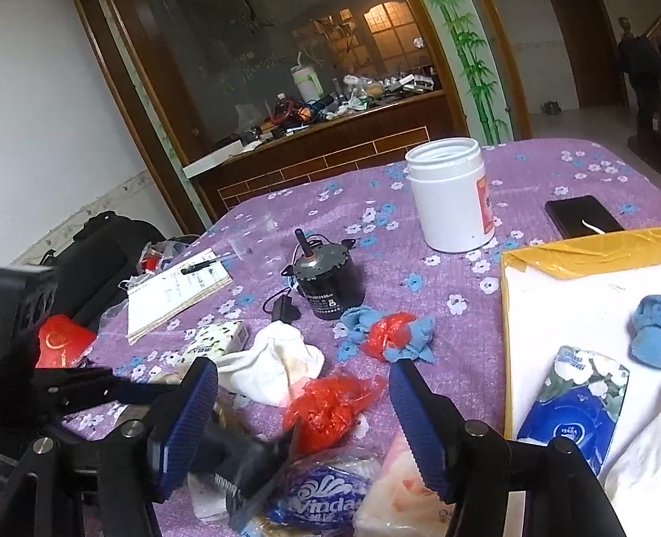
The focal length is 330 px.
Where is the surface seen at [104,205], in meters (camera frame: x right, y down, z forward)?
(-1.227, -0.361, 1.468)

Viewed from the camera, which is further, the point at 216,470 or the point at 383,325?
the point at 383,325

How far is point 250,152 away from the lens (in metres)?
1.322

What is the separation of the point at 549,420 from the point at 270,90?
1.557m

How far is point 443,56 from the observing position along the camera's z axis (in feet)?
3.087

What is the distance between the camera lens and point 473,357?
0.734 ft

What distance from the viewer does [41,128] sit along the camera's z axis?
108.0cm

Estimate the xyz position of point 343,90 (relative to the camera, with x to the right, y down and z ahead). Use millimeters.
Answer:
(66, -721, 1199)

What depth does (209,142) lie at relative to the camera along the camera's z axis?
157.7 centimetres

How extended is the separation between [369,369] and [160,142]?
1.815 meters

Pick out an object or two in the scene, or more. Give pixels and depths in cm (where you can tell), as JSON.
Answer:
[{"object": "phone", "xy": [583, 215]}, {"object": "black bag", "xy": [105, 252], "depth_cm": 125.2}, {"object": "red plastic bag", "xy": [324, 407], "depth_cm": 19.4}, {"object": "blue tissue pack", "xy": [324, 498], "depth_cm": 14.2}, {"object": "yellow tray", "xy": [586, 252]}]

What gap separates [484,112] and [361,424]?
1.328 meters

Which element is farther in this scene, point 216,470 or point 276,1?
point 276,1

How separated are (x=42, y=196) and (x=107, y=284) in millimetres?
616

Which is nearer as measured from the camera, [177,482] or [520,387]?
[177,482]

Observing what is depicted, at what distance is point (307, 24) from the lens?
1.105 meters

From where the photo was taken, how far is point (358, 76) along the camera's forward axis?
1176 mm

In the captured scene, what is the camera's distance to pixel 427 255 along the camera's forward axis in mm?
364
